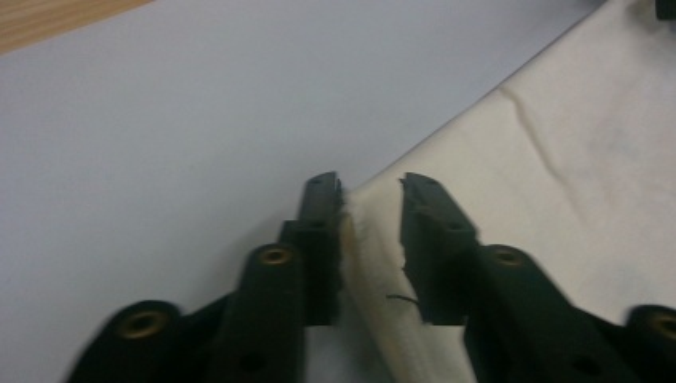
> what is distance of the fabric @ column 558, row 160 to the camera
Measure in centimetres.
15.8 cm
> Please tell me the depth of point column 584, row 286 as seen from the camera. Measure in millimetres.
128 mm
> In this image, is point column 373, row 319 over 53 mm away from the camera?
Yes
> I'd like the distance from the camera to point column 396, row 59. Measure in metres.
0.188 m
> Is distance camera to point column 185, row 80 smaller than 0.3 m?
Yes
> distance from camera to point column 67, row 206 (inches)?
5.1 in
